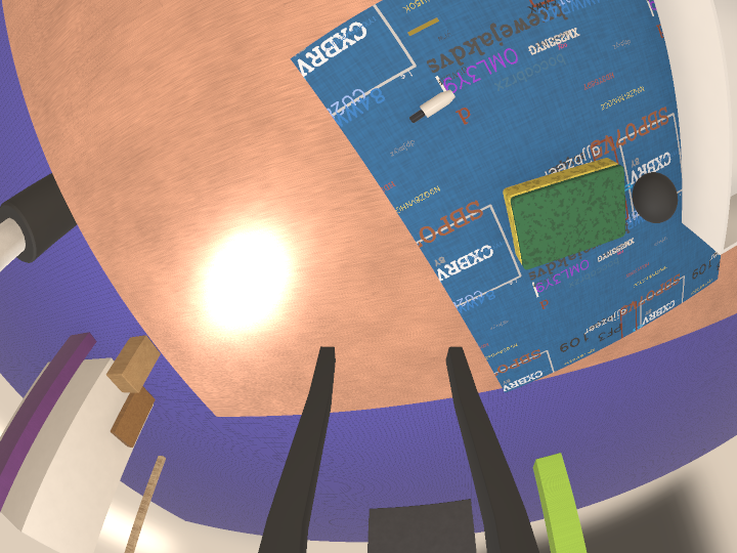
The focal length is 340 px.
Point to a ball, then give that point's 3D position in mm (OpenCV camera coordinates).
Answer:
[654, 198], at (233, -64, 204)

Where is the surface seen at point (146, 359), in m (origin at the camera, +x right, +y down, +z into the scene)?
(-0.996, 0.375, 1.278)

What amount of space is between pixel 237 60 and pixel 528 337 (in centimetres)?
37.9

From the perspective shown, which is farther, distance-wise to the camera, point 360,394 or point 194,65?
point 360,394

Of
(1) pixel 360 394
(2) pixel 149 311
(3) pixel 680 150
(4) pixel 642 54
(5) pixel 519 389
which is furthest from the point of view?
(5) pixel 519 389

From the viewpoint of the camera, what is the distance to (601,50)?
6.95 inches

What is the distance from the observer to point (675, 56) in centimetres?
15.6

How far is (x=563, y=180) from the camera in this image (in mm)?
223

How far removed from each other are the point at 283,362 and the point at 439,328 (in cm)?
18.2

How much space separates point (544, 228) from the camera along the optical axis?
241mm

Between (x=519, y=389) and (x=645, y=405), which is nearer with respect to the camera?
(x=519, y=389)

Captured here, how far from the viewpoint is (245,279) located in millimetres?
312

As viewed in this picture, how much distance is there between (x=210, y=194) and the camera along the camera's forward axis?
0.262m

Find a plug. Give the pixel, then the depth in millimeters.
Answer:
[433, 105], 209 millimeters

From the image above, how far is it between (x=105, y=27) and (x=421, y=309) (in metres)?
0.394

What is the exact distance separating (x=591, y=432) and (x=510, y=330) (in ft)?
7.016

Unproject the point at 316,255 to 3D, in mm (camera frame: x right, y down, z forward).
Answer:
(-45, -18, 294)

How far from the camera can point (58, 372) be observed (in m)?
1.109

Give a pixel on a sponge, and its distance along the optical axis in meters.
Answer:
(566, 212), 0.232 meters

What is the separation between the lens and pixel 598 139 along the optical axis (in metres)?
0.218
